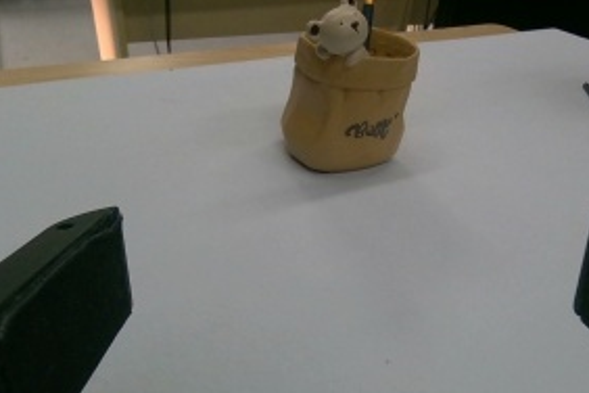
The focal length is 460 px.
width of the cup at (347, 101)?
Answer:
~7.3cm
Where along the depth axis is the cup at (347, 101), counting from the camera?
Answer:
~27.2cm
